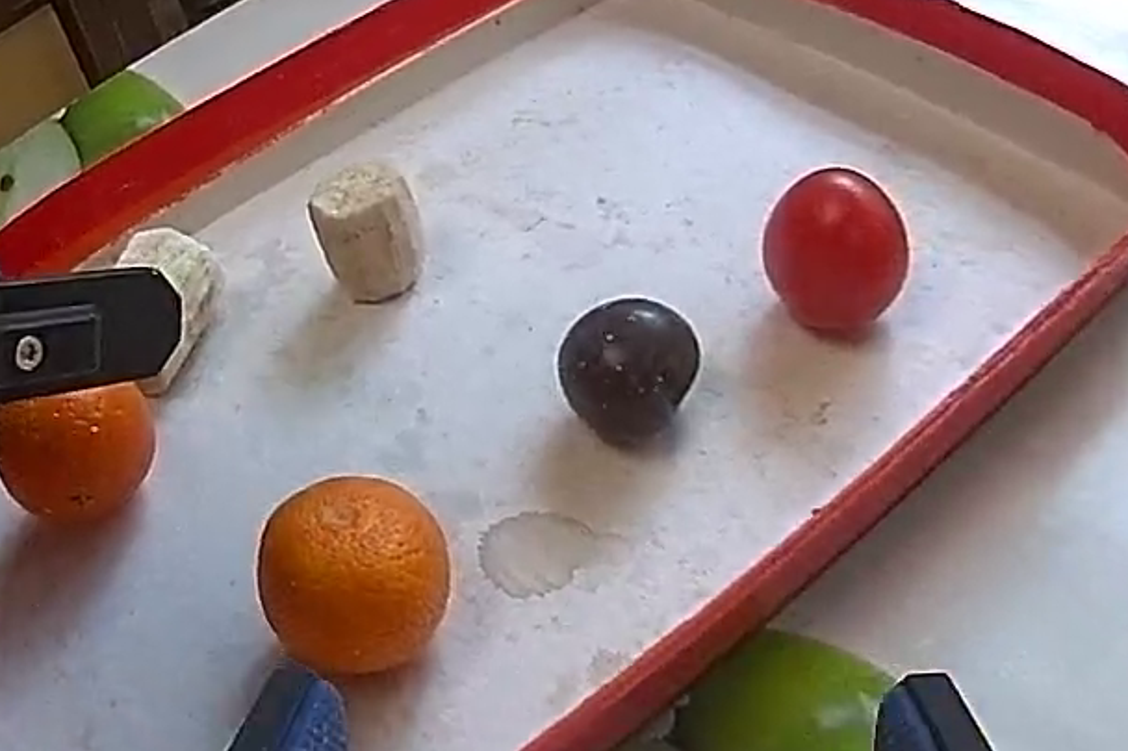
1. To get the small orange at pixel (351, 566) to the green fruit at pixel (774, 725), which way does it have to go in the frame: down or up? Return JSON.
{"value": "down"}
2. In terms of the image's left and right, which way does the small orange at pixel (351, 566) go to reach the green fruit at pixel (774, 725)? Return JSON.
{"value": "right"}
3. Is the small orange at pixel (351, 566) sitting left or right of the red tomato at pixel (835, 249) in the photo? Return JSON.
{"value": "left"}
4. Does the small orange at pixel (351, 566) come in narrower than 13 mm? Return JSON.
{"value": false}
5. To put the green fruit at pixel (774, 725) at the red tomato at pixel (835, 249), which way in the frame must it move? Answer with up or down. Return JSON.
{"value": "up"}
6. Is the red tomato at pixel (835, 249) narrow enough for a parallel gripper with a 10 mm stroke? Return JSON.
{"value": false}
